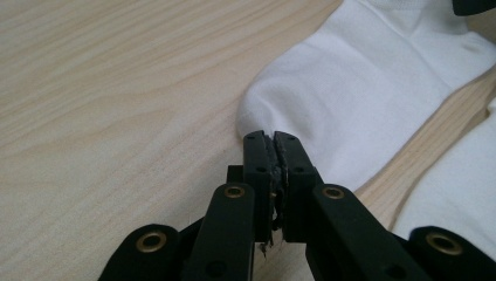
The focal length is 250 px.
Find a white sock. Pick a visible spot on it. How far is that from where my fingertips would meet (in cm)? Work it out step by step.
Where the fingertips would meet: at (269, 157), depth ≈ 11.4 cm
White sock: at (349, 93), depth ≈ 13.8 cm
Ahead = object depth − fingertip depth = 13.8 − 11.4 = 2.4 cm
Right of the fingertips ≈ 4.5 cm
Down from the fingertips ≈ -3.3 cm
Distance = √(ahead² + right² + down²) = √(2.4² + 4.5² + (-3.3)²) = 6.1 cm
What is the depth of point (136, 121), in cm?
12.2
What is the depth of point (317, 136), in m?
0.11
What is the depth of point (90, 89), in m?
0.13
